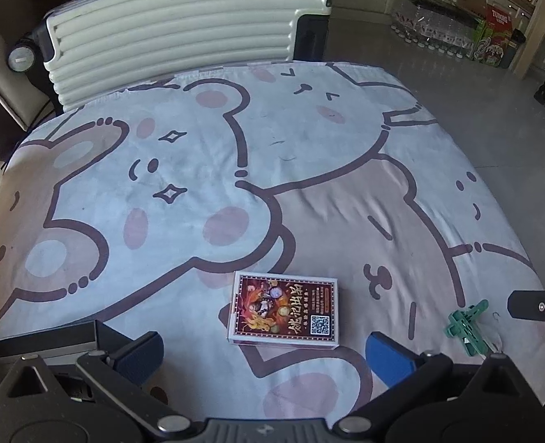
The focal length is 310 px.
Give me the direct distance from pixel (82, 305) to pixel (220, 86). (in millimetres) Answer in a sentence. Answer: The distance of pixel (82, 305) from pixel (220, 86) is about 356 millimetres.
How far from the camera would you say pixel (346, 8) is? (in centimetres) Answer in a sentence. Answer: Measured from the camera, pixel (346, 8) is 111.6 centimetres away.
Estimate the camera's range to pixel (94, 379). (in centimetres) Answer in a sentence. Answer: Measured from the camera, pixel (94, 379) is 6.8 centimetres away.
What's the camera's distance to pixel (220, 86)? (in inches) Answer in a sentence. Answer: Along the camera's viewing axis, pixel (220, 86) is 17.0 inches out.
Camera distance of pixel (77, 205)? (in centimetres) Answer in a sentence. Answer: Pixel (77, 205) lies at roughly 30.5 centimetres from the camera.
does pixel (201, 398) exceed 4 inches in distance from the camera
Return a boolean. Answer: true
